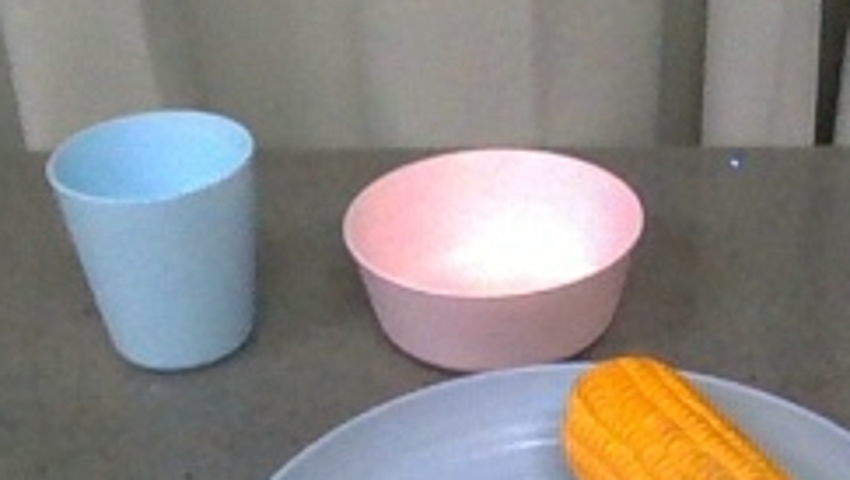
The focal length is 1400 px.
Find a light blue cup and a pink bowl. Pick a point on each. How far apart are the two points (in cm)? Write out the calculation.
Light blue cup: pixel (197, 275), depth ~ 53.5 cm
Pink bowl: pixel (491, 250), depth ~ 61.8 cm
Offset in the image plane ~ 11.1 cm
Depth offset = 61.8 - 53.5 = 8.3 cm
Distance = sqrt(offset in the image plane**2 + depth offset**2) = sqrt(11.1**2 + 8.3**2) = 13.9 cm
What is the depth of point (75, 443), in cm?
52.3
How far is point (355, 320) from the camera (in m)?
0.59
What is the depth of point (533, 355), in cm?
54.6
